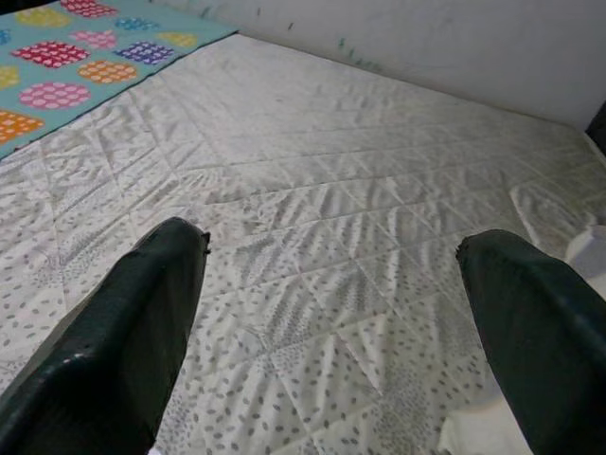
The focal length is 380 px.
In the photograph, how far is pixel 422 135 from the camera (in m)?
0.988

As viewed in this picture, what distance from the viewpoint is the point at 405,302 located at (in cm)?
55.2

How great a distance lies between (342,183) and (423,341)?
0.347m

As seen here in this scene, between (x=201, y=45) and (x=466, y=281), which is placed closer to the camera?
(x=466, y=281)

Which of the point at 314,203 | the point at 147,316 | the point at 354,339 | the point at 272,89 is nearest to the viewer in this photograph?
the point at 147,316

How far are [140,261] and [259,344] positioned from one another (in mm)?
412

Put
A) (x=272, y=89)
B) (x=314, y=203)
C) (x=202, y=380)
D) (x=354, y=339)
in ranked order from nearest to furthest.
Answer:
1. (x=202, y=380)
2. (x=354, y=339)
3. (x=314, y=203)
4. (x=272, y=89)

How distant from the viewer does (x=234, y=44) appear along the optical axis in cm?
123.6

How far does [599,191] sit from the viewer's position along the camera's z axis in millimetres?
932

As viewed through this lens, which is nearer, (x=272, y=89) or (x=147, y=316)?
(x=147, y=316)

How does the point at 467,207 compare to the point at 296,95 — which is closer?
the point at 467,207

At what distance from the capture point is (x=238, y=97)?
0.952m

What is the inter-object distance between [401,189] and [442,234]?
13.4 centimetres

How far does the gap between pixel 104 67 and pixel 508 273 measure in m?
1.089

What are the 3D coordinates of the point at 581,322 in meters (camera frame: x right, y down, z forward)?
(0.045, 0.015, 0.061)

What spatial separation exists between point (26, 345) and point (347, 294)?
1.259 ft

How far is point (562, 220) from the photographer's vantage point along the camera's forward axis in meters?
0.809

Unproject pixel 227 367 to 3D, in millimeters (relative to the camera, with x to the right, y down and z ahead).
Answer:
(-82, 158, 432)

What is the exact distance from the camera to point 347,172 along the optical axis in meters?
0.780

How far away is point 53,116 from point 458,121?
100.6cm

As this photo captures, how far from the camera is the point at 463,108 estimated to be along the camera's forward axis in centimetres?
117.7

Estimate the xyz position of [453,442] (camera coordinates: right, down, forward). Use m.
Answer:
(0.154, 0.216, 0.385)

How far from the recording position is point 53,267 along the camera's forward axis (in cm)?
49.2
